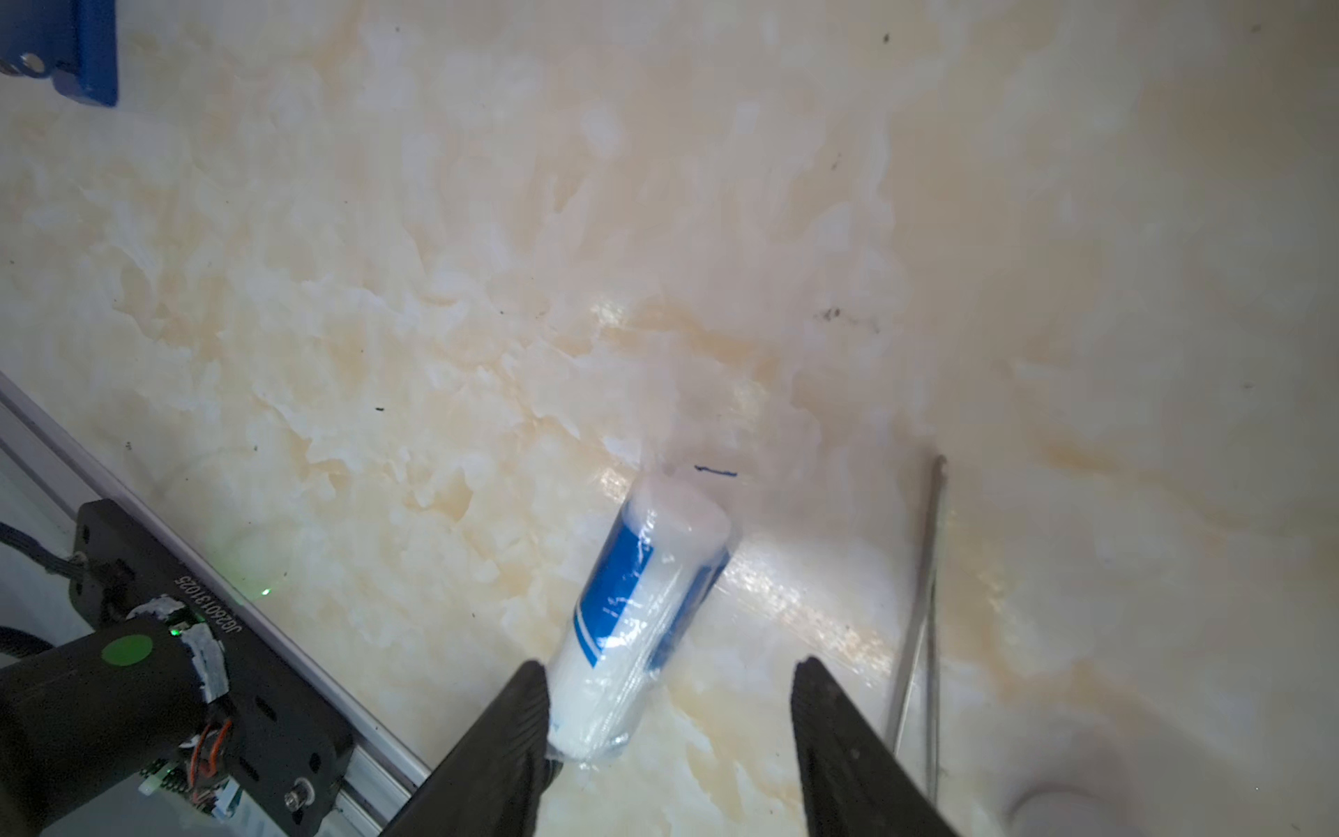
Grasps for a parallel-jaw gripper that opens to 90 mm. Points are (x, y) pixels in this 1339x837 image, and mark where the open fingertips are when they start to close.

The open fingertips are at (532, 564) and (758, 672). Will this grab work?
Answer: Yes

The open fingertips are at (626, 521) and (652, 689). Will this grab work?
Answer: No

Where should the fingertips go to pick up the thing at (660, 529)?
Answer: [[572, 559], [711, 658]]

